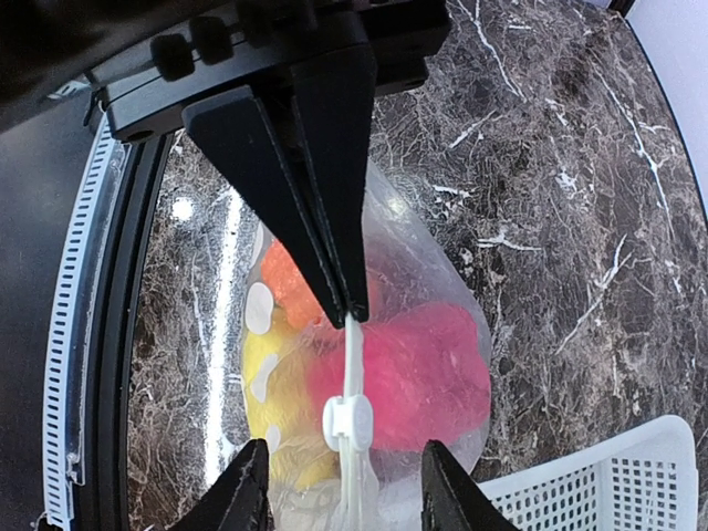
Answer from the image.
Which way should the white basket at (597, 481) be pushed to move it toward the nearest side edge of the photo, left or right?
right
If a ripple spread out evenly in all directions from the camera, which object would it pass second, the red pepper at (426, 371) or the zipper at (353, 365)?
the red pepper
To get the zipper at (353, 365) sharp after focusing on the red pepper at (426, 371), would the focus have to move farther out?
no
